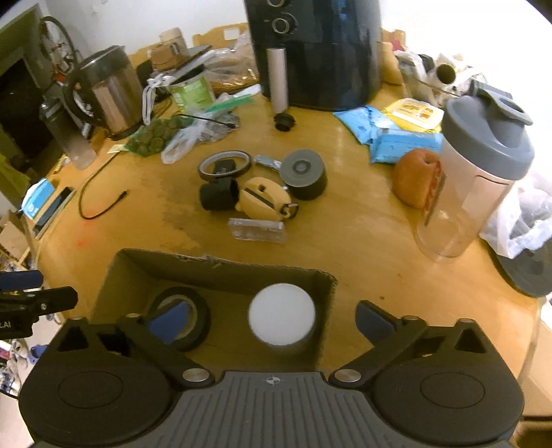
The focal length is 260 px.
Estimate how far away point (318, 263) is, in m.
0.289
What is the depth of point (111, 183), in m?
0.468
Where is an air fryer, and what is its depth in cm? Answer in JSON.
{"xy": [314, 52], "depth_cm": 36.3}
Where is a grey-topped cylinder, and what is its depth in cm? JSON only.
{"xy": [305, 172], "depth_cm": 31.2}
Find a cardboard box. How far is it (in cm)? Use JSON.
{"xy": [221, 267], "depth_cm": 23.1}
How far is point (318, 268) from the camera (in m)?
0.286
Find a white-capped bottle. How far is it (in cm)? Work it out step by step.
Location: (281, 314)
Opposite edges: (253, 298), (313, 334)
Size in the image = sqrt((313 - 253)^2 + (334 - 298)^2) = 70 px
Real size ≈ 5.6 cm
Distance from the camera = focal length * real size / size in the image = 260 * 5.6 / 70 = 20.8 cm
